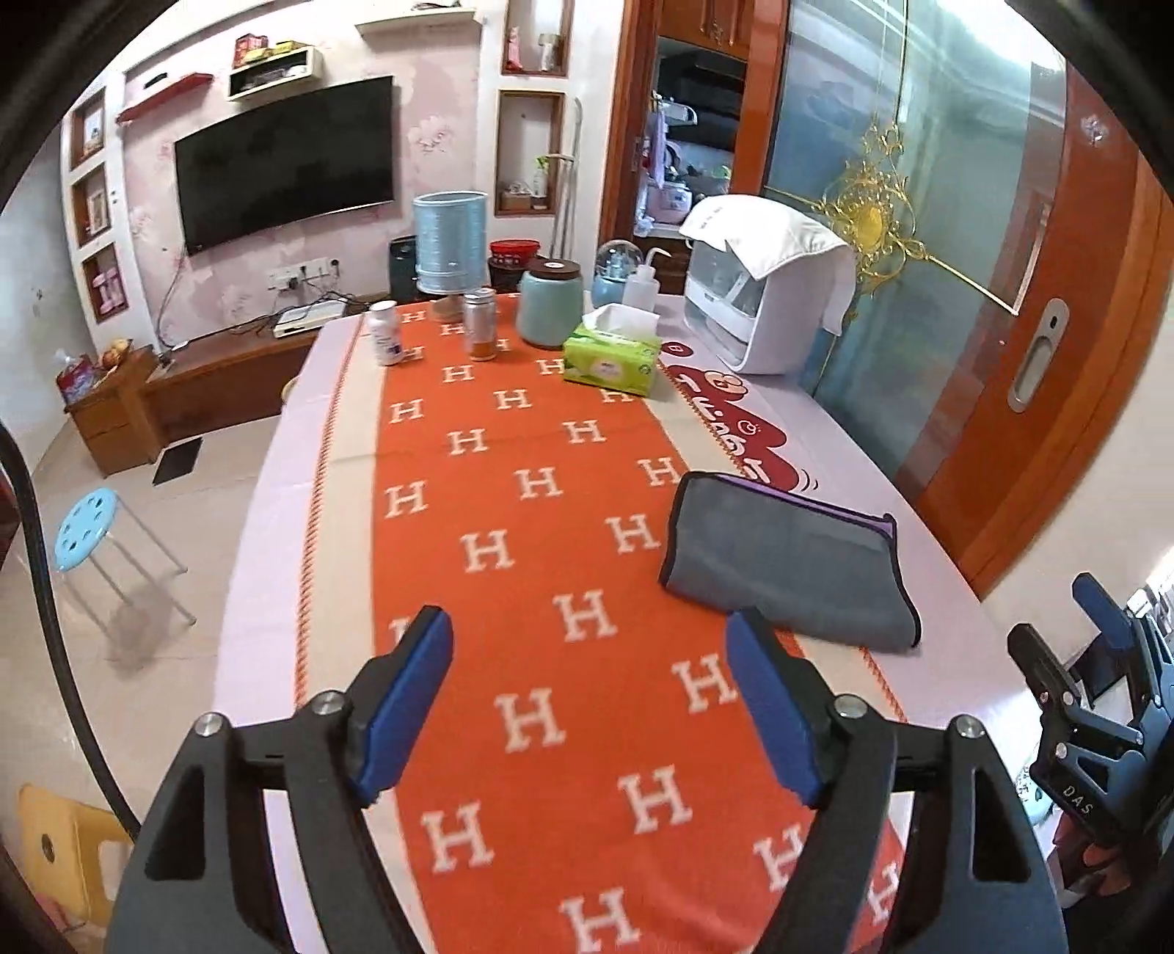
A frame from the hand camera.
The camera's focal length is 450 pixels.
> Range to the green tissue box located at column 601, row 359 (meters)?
Looks like 0.622 m.
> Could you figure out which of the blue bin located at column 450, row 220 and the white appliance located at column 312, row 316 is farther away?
That would be the white appliance.
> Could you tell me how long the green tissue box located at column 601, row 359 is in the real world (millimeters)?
Maybe 132 mm.
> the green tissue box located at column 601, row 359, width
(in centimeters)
Around 8.3 cm across.
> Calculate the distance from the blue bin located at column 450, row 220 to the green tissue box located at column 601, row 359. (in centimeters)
It's about 37.4 cm.
